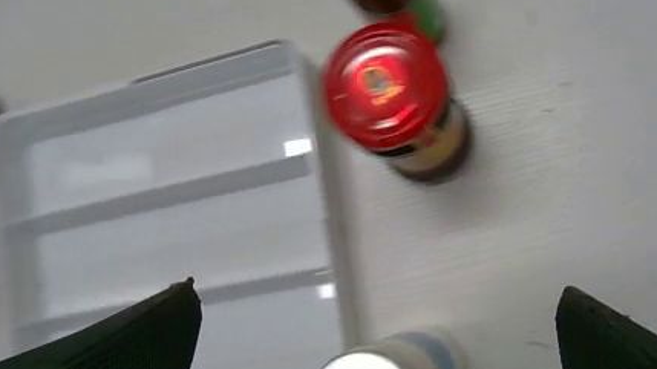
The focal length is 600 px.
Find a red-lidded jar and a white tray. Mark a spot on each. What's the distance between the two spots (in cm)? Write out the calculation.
Red-lidded jar: at (389, 101), depth ≈ 30.1 cm
White tray: at (192, 170), depth ≈ 47.1 cm
Offset in the image plane ≈ 16.0 cm
Depth offset = 47.1 − 30.1 = 17.0 cm
Total distance = √(offset in the image plane² + depth offset²) = √(16.0² + 17.0²) = 23.3 cm
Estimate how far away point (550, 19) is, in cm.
42.1
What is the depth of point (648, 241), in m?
0.395
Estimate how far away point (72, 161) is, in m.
0.495
